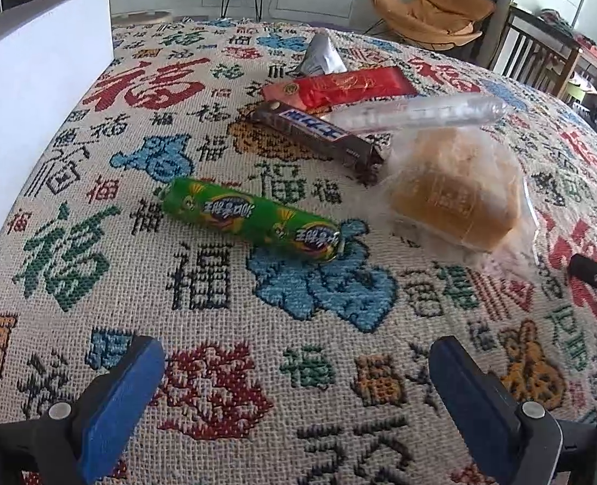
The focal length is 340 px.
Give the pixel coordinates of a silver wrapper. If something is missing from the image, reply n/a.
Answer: (323, 56)
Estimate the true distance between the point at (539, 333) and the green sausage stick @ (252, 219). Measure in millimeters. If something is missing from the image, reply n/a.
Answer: 179 millimeters
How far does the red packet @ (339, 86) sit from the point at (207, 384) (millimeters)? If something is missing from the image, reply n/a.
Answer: 240 millimeters
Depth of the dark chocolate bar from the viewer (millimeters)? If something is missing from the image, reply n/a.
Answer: 218 millimeters
